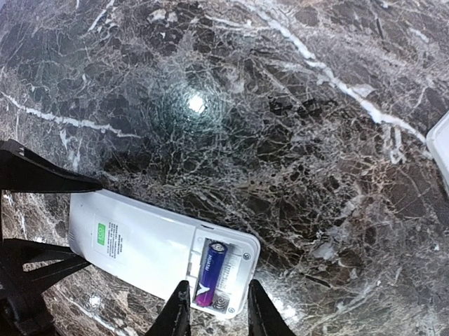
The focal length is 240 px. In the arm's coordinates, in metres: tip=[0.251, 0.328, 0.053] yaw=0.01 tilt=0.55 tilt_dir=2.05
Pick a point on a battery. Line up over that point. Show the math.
Battery: at (217, 250)
Going straight down, the gripper lands at: (234, 265)
Error right in the image ≈ -0.008 m
Error up in the image ≈ 0.009 m
Image right, in the arm's axes = (cos(yaw), sin(yaw)) = (cos(0.01), sin(0.01)) = (1.000, 0.010)
Image up, in the arm's axes = (-sin(yaw), cos(yaw)) = (-0.010, 1.000)
Move = error right × image right + error up × image up = -0.008 × (1.000, 0.010) + 0.009 × (-0.010, 1.000) = (-0.008, 0.009) m
Goal = tip + move = (0.251, 0.328) + (-0.008, 0.009) = (0.243, 0.337) m
Distance to move = √((-0.008)² + 0.009²) = 0.012 m
Already lined up (within 0.02 m)? 0.012 < 0.02, so yes
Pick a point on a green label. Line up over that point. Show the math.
Green label: at (102, 229)
Going straight down, the gripper lands at: (234, 265)
Error right in the image ≈ -0.088 m
Error up in the image ≈ 0.014 m
Image right, in the arm's axes = (cos(yaw), sin(yaw)) = (cos(0.01), sin(0.01)) = (1.000, 0.010)
Image up, in the arm's axes = (-sin(yaw), cos(yaw)) = (-0.010, 1.000)
Move = error right × image right + error up × image up = -0.088 × (1.000, 0.010) + 0.014 × (-0.010, 1.000) = (-0.088, 0.013) m
Goal = tip + move = (0.251, 0.328) + (-0.088, 0.013) = (0.163, 0.341) m
Distance to move = √((-0.088)² + 0.013²) = 0.089 m
Already lined up (within 0.02 m)? 0.089 ≥ 0.02, so no
